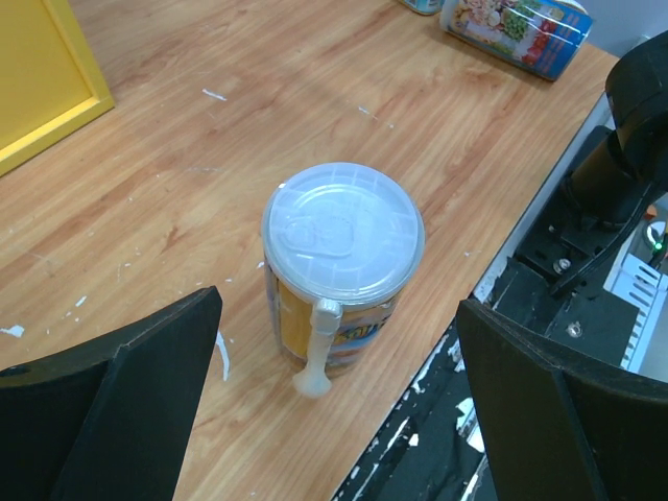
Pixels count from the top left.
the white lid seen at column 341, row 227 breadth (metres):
0.06
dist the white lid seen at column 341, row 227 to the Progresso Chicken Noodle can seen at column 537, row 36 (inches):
15
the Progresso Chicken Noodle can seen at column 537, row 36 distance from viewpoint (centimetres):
41
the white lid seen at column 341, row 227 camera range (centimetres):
16
